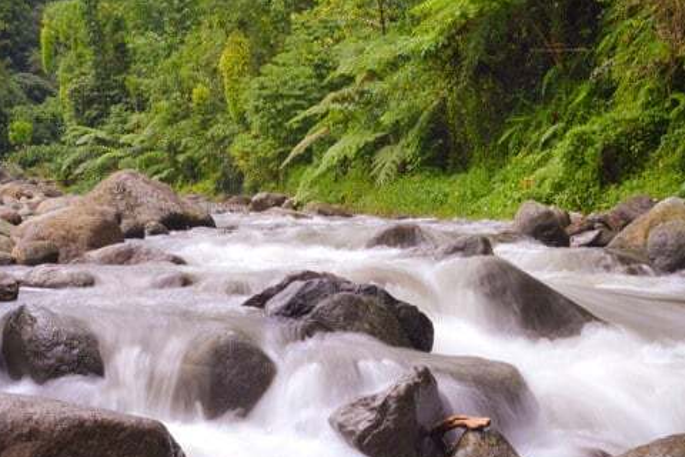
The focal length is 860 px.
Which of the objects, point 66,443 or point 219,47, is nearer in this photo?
point 66,443

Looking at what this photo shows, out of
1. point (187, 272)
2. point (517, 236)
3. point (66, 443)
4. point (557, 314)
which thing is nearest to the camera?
point (66, 443)

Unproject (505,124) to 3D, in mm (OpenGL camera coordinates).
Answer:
(2860, 1819, -15164)

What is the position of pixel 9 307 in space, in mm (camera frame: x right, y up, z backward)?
(-2531, -603, -6403)

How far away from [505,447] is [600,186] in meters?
8.70

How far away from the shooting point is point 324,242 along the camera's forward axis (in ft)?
38.3

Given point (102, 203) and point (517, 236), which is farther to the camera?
point (102, 203)

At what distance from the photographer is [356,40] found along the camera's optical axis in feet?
61.3

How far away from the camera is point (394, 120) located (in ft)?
54.2

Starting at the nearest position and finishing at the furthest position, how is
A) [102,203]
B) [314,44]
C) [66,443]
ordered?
[66,443] → [102,203] → [314,44]

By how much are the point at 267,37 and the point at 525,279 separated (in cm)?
1858

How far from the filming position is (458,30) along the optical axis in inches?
558

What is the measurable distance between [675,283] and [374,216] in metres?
8.56

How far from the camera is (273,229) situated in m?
13.9

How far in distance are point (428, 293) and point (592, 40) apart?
8.64 m

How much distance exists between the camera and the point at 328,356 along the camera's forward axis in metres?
5.37

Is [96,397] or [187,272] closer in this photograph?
[96,397]

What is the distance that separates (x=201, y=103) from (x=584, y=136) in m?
15.7

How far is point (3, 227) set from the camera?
12.3 m

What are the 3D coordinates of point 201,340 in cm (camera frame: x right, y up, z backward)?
(-88, -70, -536)

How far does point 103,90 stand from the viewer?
3589 centimetres

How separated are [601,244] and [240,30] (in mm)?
16405

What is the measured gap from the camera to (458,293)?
280 inches
